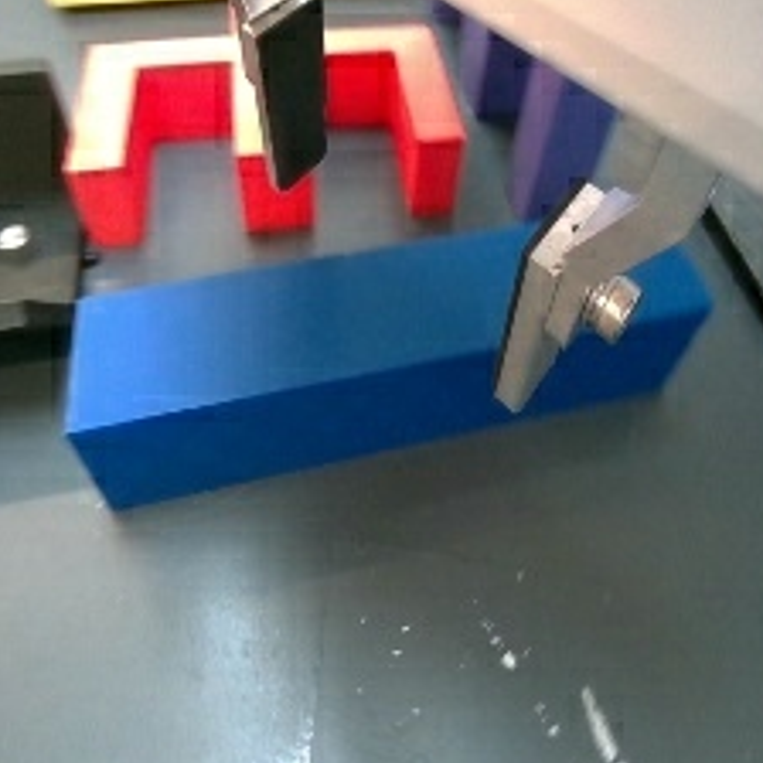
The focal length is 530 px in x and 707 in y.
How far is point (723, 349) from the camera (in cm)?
21.1
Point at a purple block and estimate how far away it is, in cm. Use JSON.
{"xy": [560, 134], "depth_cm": 20.9}
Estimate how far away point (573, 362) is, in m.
0.174
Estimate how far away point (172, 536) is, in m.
0.167
